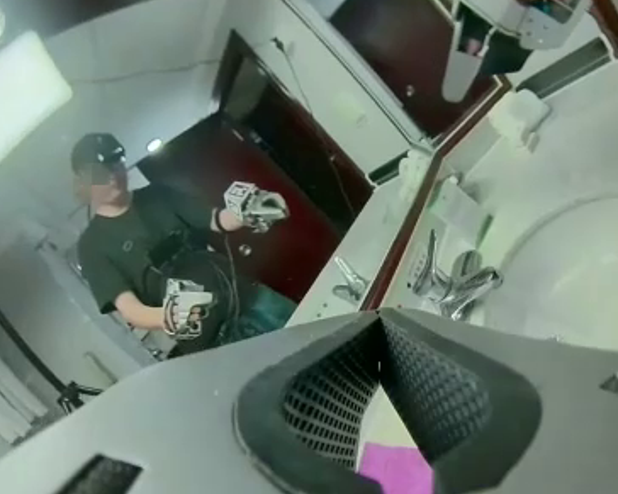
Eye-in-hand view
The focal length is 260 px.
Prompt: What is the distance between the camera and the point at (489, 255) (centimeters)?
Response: 43.4

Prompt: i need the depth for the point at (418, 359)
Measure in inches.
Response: 3.3

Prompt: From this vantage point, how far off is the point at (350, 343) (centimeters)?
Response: 9.5

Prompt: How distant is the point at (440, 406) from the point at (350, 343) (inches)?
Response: 1.5

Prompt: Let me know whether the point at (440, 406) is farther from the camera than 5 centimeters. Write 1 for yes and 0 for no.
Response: 1

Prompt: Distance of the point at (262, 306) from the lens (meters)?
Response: 1.049

